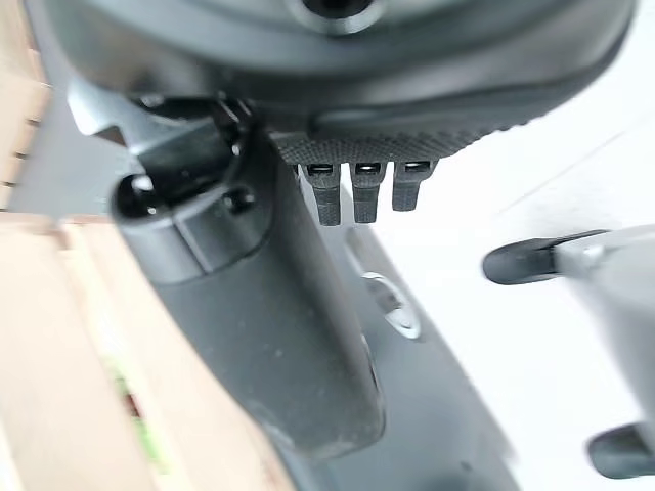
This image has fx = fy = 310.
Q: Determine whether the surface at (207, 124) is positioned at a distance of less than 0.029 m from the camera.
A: no
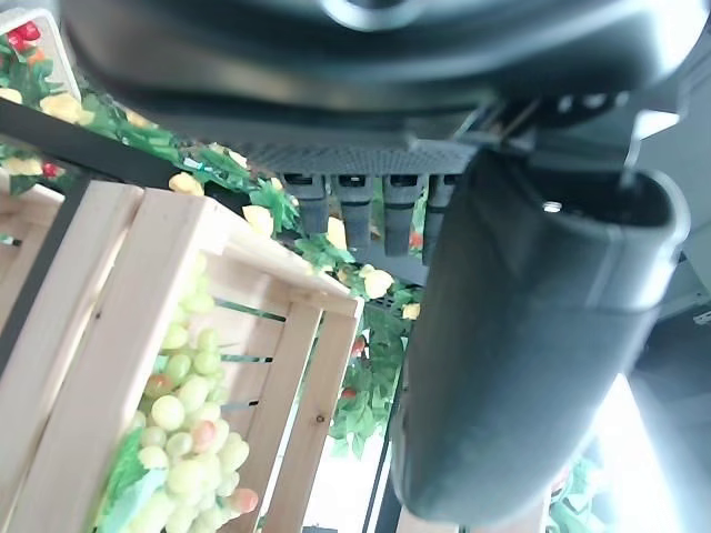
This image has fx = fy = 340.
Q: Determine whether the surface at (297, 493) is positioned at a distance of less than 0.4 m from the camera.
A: no
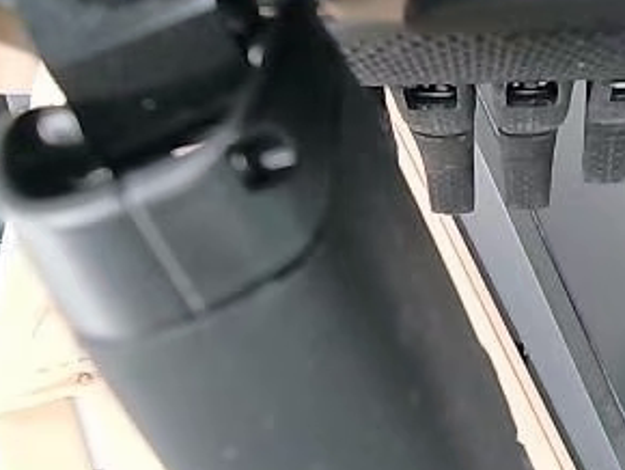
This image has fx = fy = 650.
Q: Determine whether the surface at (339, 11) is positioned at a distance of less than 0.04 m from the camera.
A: no
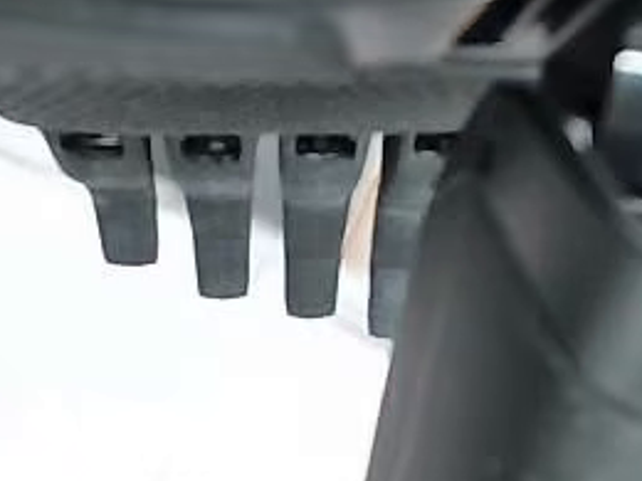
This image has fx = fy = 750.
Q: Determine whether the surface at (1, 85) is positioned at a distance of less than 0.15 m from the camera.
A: yes
